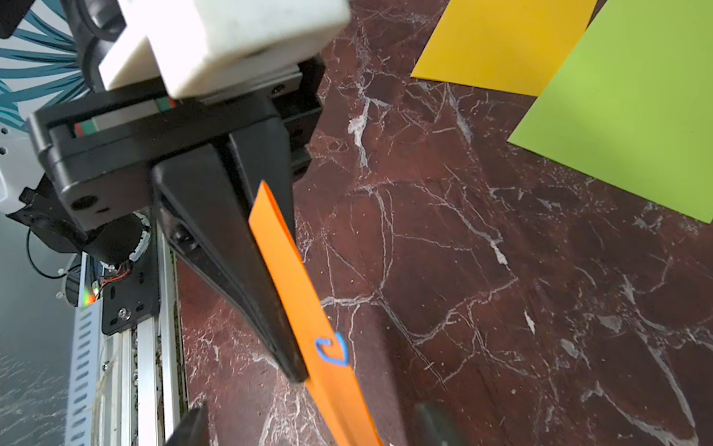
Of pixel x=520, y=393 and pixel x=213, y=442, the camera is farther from pixel x=213, y=442.
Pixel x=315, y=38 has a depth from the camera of 7.8 cm.
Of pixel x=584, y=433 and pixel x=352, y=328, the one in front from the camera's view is pixel x=584, y=433.
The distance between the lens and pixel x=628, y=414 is 29.5 cm.
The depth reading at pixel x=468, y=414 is 32.0 cm.
